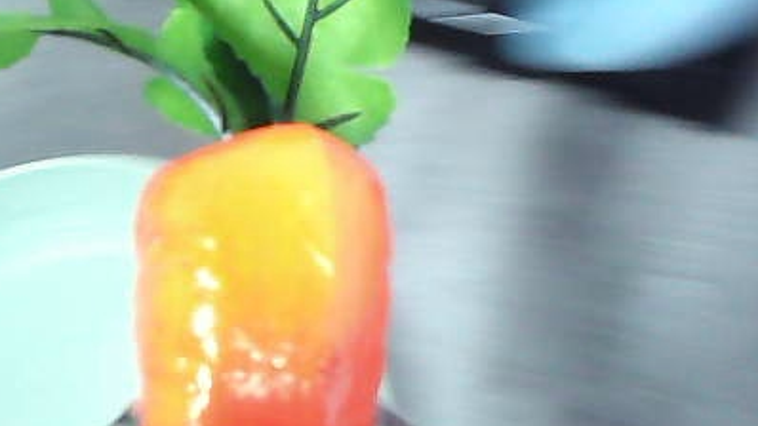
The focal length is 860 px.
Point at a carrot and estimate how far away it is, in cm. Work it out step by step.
Location: (263, 227)
Endpoints: (143, 423), (372, 423)
Size in pixels = 372 - 143 = 229 px
True size ≈ 3.0 cm
Distance from the camera = focal length × true size / size in pixels = 860 × 3.0 / 229 = 11.3 cm
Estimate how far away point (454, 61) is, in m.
0.300
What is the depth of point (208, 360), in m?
0.109
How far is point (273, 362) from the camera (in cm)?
10.8
